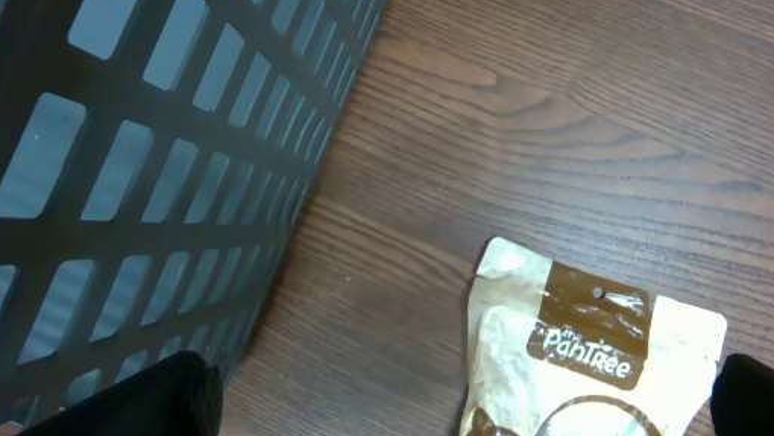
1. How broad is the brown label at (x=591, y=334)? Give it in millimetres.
69 millimeters
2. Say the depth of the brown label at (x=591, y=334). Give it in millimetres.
302 millimeters
